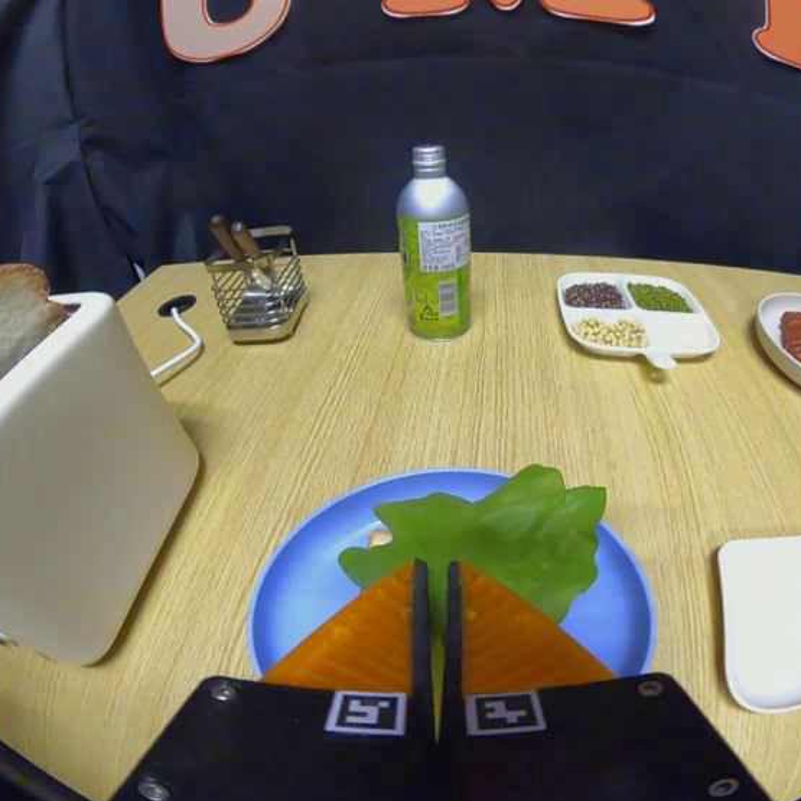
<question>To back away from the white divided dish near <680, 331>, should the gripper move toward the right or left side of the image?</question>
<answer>left</answer>
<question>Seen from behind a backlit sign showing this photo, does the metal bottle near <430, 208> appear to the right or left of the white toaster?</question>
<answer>left</answer>
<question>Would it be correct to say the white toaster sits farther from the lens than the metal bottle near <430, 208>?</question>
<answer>no</answer>
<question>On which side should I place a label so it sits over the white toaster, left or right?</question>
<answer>left</answer>
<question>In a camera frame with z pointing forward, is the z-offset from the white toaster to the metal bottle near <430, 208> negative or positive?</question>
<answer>positive</answer>
